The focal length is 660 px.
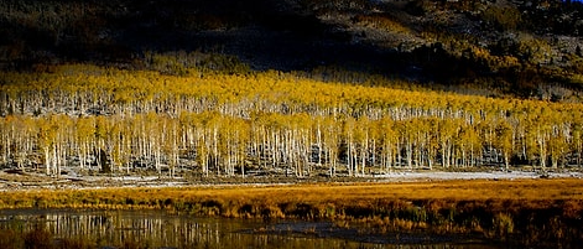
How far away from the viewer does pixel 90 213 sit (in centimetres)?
4776

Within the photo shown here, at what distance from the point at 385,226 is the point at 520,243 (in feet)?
29.4

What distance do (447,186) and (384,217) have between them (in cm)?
2986

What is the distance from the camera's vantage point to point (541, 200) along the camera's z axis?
1533 inches

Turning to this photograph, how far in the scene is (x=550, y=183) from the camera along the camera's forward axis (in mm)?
64657

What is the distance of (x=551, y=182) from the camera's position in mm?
67992

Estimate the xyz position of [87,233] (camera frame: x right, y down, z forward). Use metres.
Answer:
(-10.20, 5.45, 33.31)

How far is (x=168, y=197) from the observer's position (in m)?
57.5

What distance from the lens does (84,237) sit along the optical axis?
31.4m

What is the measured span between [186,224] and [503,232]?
1759 cm

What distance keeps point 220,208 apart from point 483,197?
18.2m

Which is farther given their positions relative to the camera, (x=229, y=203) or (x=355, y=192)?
(x=355, y=192)

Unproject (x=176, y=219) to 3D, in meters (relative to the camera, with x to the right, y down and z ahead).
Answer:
(-7.18, 5.95, 41.44)

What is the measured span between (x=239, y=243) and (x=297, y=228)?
6448 millimetres

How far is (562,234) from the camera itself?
28108 millimetres

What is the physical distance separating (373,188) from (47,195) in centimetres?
3146

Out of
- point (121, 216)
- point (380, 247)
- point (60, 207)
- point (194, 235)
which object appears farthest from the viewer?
point (60, 207)

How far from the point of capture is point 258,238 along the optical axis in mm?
30713

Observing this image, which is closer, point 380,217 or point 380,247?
point 380,247

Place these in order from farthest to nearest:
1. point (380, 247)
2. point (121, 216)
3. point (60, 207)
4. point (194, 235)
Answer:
point (60, 207)
point (121, 216)
point (194, 235)
point (380, 247)

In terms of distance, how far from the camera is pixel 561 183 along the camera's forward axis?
63824 millimetres

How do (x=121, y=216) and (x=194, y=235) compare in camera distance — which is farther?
(x=121, y=216)

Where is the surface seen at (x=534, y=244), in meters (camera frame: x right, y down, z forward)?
(9.94, 4.92, 26.82)
